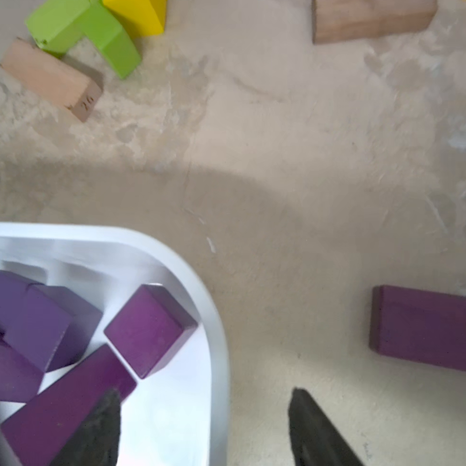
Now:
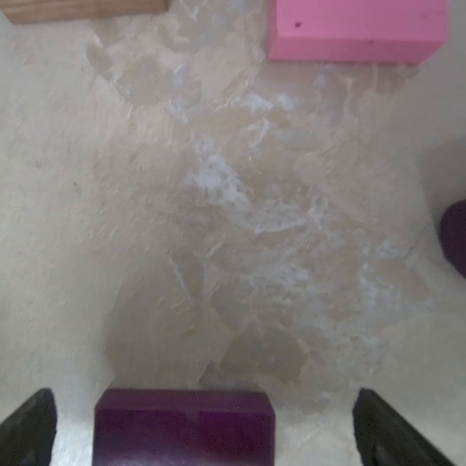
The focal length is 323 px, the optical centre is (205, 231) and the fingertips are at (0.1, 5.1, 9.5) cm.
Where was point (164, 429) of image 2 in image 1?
[435, 316]
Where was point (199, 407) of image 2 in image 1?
[465, 305]
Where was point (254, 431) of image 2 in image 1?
out of view
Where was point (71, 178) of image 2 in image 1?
[351, 139]
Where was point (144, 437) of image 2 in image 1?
[418, 319]
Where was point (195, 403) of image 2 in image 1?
[461, 302]
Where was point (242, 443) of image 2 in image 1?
out of view
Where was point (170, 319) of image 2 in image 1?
[426, 242]
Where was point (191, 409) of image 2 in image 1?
[458, 305]
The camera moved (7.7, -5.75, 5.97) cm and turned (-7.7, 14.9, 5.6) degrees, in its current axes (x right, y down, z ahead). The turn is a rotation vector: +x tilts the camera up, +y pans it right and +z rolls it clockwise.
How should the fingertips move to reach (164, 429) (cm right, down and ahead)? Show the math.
Same point in image 1: (435, 316)
Lens distortion: small
Corrected for the turn = (435, 316) rotated by (7.7, -14.9, -5.6) degrees = (327, 247)
Disparity in y = 247 − 429 = -182 px
Pixels from centre = 247 − 231 = 16 px
Depth = (focal length × move down − pixels from centre × move ahead) / disparity = (323 × (-5.75) − 16 × 5.97) / (-182) = (-1857.25 − 95.52) / (-182) = -1952.77 / (-182) = 10.7 cm
Right of the camera ≈ -1.4 cm
Down from the camera ≈ 6.1 cm
From the fingertips = (right, down, depth) − fingertips = (-1.4, 6.1, 10.7) − (0.1, 5.1, 9.5) = (-1.5, 1.0, 1.2) cm
Would the fingertips close on that exact spot? maybe
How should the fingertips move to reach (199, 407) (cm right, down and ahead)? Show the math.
Same point in image 1: (465, 305)
Lens distortion: small
Corrected for the turn = (465, 305) rotated by (7.7, -14.9, -5.6) degrees = (349, 235)
Disparity in y = 235 − 407 = -172 px
Pixels from centre = 235 − 231 = 4 px
Depth = (focal length × move down − pixels from centre × move ahead) / disparity = (323 × (-5.75) − 4 × 5.97) / (-172) = (-1857.25 − 23.88) / (-172) = -1881.13 / (-172) = 10.9 cm
Right of the camera ≈ -0.2 cm
Down from the camera ≈ 5.6 cm
From the fingertips = (right, down, depth) − fingertips = (-0.2, 5.6, 10.9) − (0.1, 5.1, 9.5) = (-0.3, 0.5, 1.4) cm
Would the fingertips close on that exact spot? maybe
